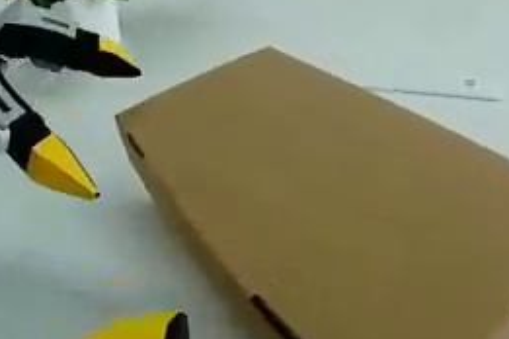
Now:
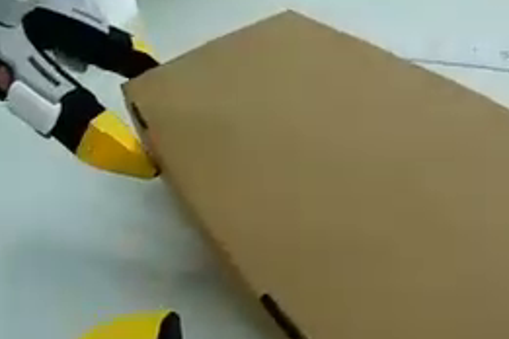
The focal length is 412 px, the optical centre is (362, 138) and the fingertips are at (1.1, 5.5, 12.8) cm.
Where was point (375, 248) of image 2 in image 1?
[344, 255]
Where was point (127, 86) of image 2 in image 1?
[122, 117]
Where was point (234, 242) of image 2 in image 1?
[226, 251]
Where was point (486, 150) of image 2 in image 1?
[441, 173]
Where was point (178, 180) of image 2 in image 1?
[175, 197]
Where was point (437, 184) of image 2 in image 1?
[397, 202]
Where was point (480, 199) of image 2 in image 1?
[433, 214]
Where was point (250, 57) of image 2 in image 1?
[234, 91]
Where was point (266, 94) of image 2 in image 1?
[250, 129]
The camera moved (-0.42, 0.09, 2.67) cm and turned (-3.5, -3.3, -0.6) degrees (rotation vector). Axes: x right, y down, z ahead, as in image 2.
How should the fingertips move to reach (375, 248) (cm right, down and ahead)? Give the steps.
Same point in image 1: (344, 255)
Lens distortion: too large to triangulate
Depth by eye ≈ 14.1 cm
Right of the camera = (x - centre x) * depth / focal length = (375 - 362) * 14.1 / 412 = 0.4 cm
Down from the camera = (y - centre y) * depth / focal length = (248 - 138) * 14.1 / 412 = 3.8 cm
From the fingertips = (right, down, depth) - fingertips = (0.4, 3.8, 14.1) - (1.1, 5.5, 12.8) = (-0.7, -1.7, 1.3) cm
Between the fingers? maybe
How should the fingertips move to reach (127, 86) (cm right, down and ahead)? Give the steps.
Same point in image 1: (122, 117)
Lens distortion: too large to triangulate
Depth by eye ≈ 25.4 cm
Right of the camera ≈ -16.5 cm
Down from the camera ≈ -3.6 cm
From the fingertips = (right, down, depth) - fingertips = (-16.5, -3.6, 25.4) - (1.1, 5.5, 12.8) = (-17.6, -9.1, 12.6) cm
Between the fingers? no
